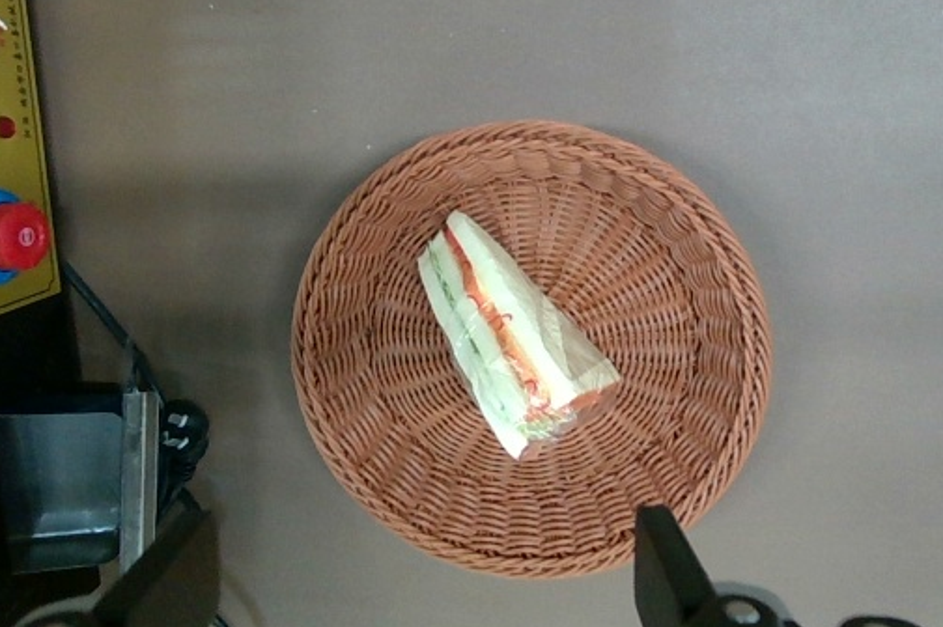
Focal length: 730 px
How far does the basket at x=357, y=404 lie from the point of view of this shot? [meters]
Its depth is about 0.478 m.

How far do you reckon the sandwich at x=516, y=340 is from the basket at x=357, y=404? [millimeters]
Roughly 152 mm.

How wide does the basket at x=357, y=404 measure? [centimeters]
Around 28.9 cm, I'd say.

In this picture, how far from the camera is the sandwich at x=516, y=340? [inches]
The camera is 15.2 in from the sandwich at x=516, y=340.

